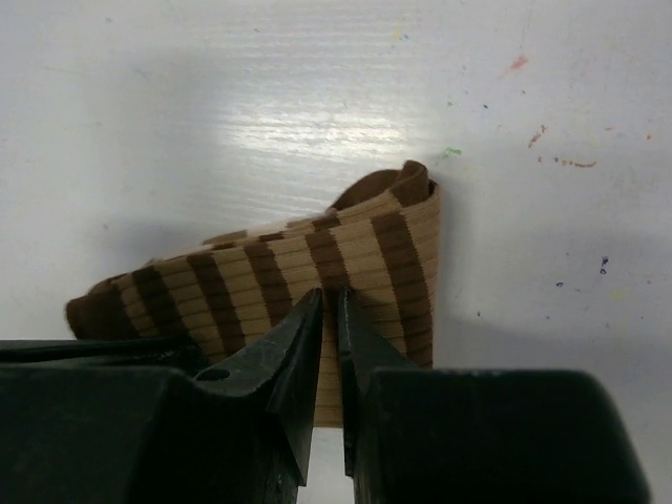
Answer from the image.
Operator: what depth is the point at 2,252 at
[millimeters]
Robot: 229 mm
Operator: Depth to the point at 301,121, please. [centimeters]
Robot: 17.3 cm
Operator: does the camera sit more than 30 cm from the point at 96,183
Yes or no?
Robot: no
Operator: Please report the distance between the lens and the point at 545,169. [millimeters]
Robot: 149 mm
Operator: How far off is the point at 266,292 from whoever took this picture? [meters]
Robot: 0.162 m
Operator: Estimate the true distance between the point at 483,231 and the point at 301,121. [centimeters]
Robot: 8.6 cm
